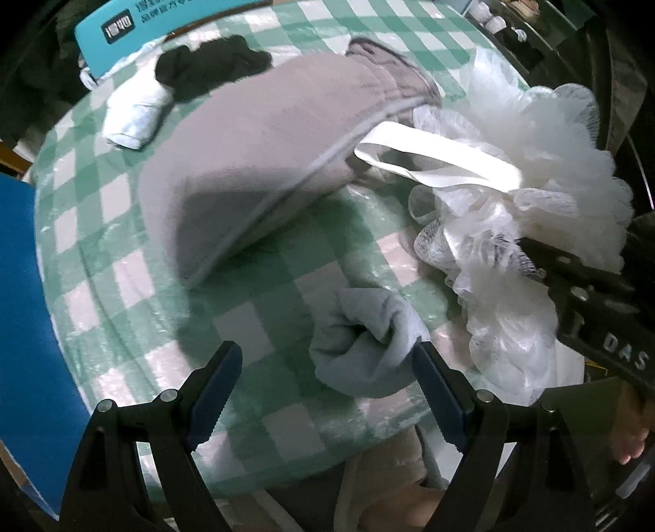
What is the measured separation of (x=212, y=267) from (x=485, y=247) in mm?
146

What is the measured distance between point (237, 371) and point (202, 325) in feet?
0.20

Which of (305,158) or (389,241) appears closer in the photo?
(305,158)

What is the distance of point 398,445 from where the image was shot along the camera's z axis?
27.8cm

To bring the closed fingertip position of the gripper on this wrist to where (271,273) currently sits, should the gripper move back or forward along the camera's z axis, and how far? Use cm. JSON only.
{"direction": "forward", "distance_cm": 2.4}

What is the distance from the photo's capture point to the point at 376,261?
162 mm

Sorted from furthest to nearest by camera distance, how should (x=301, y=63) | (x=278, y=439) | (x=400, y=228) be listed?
(x=400, y=228) → (x=278, y=439) → (x=301, y=63)

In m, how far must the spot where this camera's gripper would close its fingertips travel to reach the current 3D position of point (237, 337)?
0.06

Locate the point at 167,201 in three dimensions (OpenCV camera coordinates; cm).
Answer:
(-10.0, -4.6, 13.0)

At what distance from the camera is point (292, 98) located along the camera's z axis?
0.11m

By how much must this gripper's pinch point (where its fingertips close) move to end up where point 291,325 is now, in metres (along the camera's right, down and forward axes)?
(-0.021, -0.004, 0.021)

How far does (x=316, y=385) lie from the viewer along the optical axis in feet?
0.47

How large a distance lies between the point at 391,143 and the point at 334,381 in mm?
122

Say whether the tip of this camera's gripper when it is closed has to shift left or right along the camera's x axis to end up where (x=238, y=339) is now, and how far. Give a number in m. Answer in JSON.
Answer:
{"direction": "left", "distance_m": 0.054}

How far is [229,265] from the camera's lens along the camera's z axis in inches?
5.99

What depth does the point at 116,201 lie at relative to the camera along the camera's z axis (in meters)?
0.14

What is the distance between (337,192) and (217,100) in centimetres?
10.3

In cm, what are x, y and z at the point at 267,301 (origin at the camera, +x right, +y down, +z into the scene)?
(-3.7, 1.6, 15.3)

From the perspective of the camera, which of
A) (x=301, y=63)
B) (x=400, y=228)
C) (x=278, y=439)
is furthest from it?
(x=400, y=228)

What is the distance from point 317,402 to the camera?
0.14 m

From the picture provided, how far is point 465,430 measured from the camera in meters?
0.06

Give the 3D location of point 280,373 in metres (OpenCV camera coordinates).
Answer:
(-0.028, 0.060, 0.145)

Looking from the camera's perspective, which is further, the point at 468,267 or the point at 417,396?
the point at 417,396

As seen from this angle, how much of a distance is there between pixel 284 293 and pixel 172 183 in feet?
0.33

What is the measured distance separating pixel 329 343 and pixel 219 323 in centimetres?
7.1

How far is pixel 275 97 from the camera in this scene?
114 millimetres

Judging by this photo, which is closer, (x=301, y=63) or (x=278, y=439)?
(x=301, y=63)
